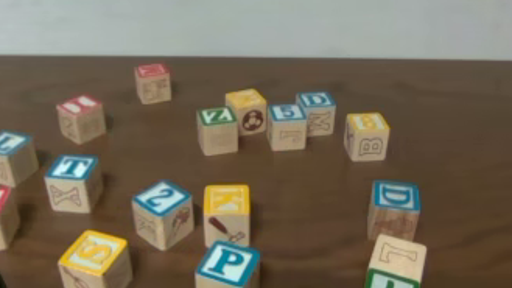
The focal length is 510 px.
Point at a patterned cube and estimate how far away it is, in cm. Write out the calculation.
Position in the image: (161, 206)
Edge pixels: (137, 232), (189, 195)
Size in the image = sqrt((189 - 137)^2 + (232 - 195)^2) = 64 px
True size: about 4.5 cm
Distance = focal length * true size / size in the image = 510 * 4.5 / 64 = 35.9 cm
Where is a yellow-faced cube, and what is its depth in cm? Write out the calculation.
Position in the image: (95, 262)
Edge pixels: (61, 259), (131, 279)
Size in the image = sqrt((131 - 61)^2 + (279 - 259)^2) = 73 px
True size: about 4.4 cm
Distance = focal length * true size / size in the image = 510 * 4.4 / 73 = 30.7 cm
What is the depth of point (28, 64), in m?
0.593
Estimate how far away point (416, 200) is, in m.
0.345
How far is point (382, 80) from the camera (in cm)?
58.4
